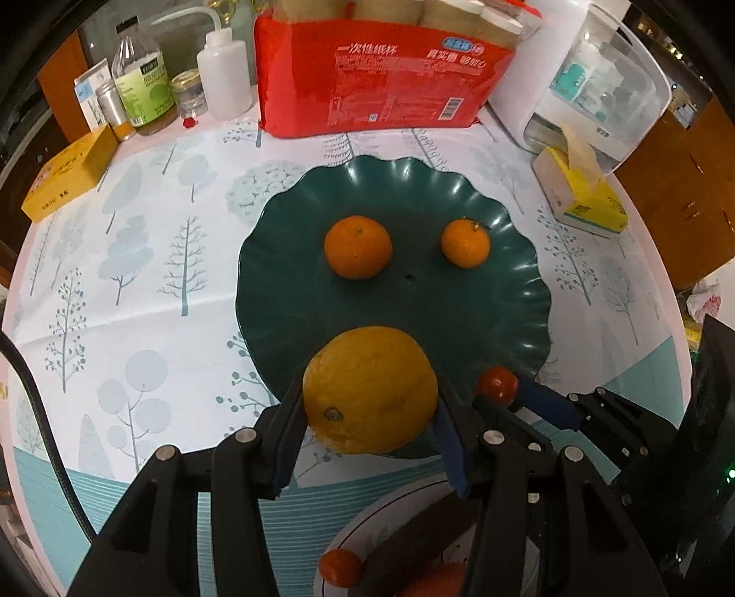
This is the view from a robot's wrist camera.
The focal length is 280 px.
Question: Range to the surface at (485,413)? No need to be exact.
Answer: 14 cm

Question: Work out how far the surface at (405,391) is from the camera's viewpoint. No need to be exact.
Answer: 9 cm

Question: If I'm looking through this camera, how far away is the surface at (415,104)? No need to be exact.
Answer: 25 cm

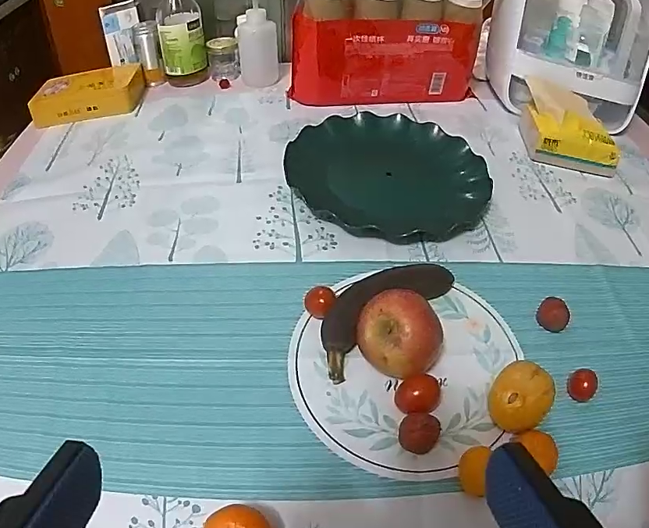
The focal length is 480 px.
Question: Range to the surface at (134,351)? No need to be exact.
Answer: 39 cm

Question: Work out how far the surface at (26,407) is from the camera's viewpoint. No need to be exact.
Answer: 34 cm

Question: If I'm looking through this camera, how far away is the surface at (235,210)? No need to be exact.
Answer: 52 cm

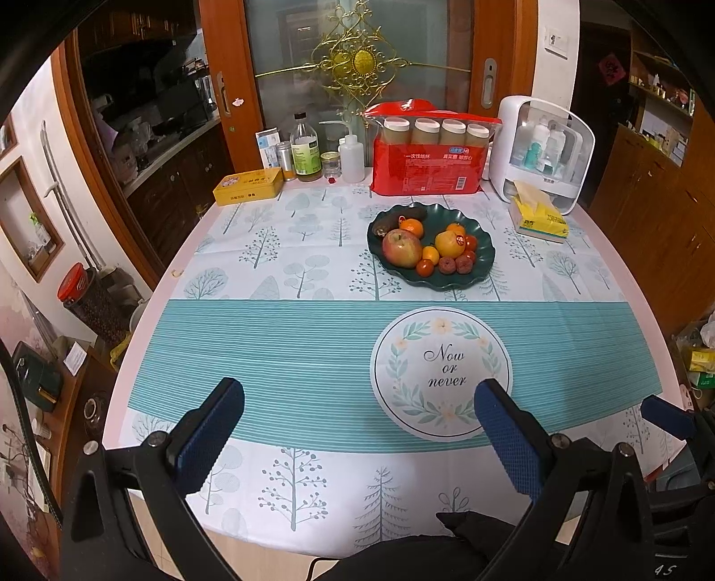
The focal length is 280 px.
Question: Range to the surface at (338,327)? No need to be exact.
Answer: 41 cm

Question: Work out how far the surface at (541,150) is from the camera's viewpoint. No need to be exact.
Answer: 53 cm

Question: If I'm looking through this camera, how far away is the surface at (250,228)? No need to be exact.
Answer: 59 cm

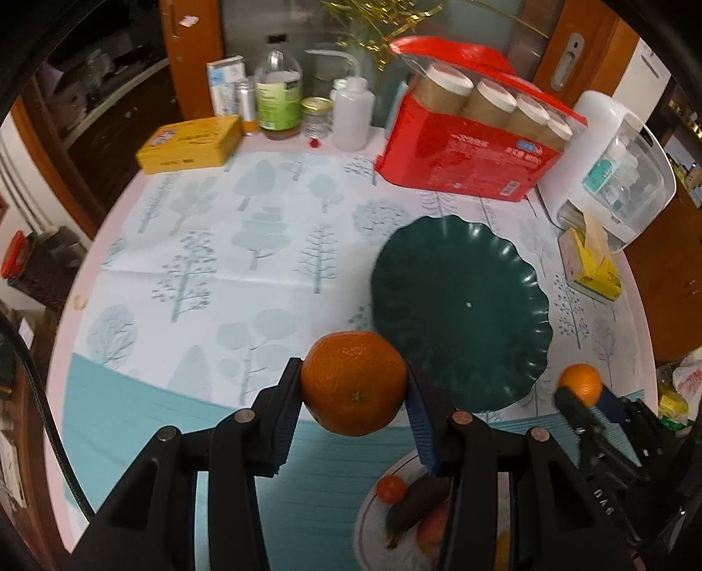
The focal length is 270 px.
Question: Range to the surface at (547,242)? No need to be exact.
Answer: 38 cm

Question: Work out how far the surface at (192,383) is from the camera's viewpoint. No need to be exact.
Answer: 23 cm

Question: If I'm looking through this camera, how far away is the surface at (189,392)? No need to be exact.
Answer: 23 cm

